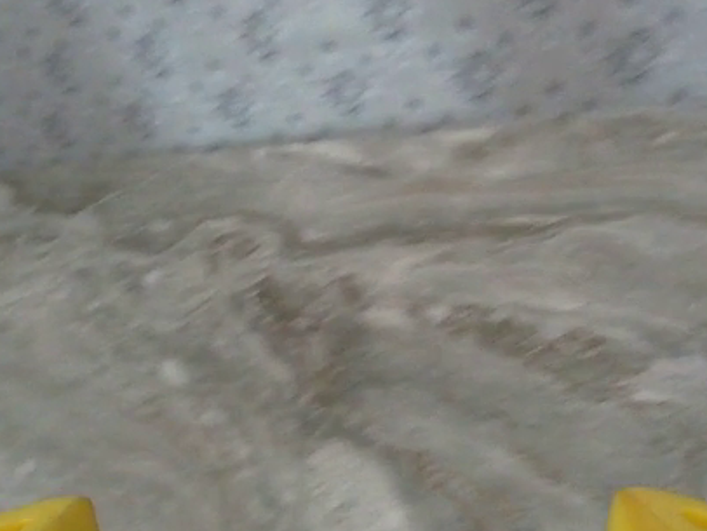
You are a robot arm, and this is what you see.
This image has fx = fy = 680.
Query: What's the camera's distance to the spot at pixel <147, 235>?
Result: About 0.602 m
Query: Please give distance of the spot at pixel <246, 242> from the spot at pixel <291, 484>.
Result: About 0.225 m
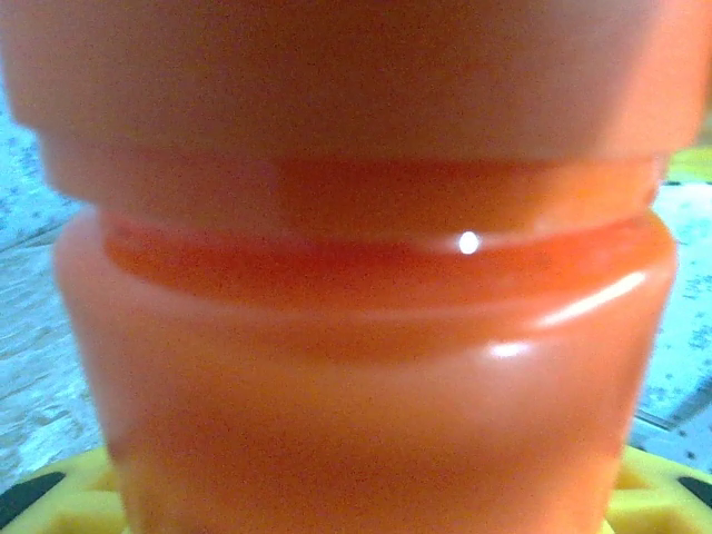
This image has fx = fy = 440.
Query: What's the camera's distance to the spot at pixel <419, 381>?
Result: About 0.037 m
Query: Please give distance of the spot at pixel <53, 201> from the spot at pixel <46, 382>.
Result: About 0.323 m
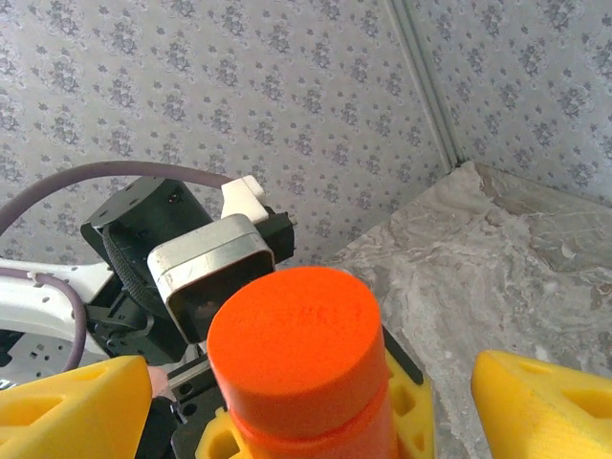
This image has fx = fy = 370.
Query: What's the camera's distance to the spot at pixel <551, 161>?
Result: About 0.642 m
Query: Please give distance of the spot at pixel <551, 161> from the spot at pixel <396, 24>.
Result: About 0.392 m
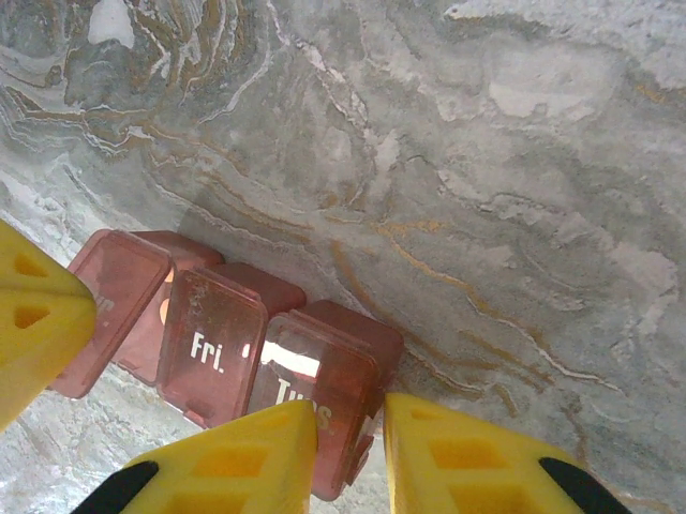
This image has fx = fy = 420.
Query: What's the camera's distance to the spot at pixel <437, 56>?
Result: About 0.095 m
Query: Please give distance of the spot at pixel <437, 56> from the spot at pixel <239, 407>.
Result: About 0.095 m
